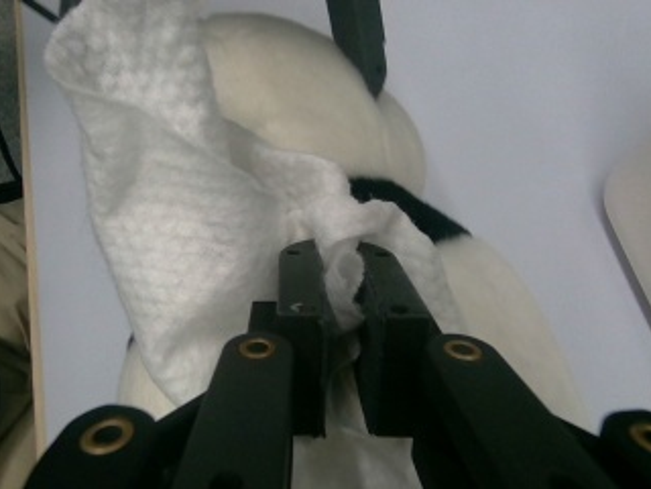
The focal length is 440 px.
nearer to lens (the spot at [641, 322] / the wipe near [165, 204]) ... the wipe near [165, 204]
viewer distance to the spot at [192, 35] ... 90mm
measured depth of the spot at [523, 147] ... 286mm
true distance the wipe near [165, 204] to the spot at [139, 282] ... 19mm
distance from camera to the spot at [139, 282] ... 98mm
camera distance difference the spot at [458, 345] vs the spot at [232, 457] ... 24mm
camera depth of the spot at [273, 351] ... 69mm
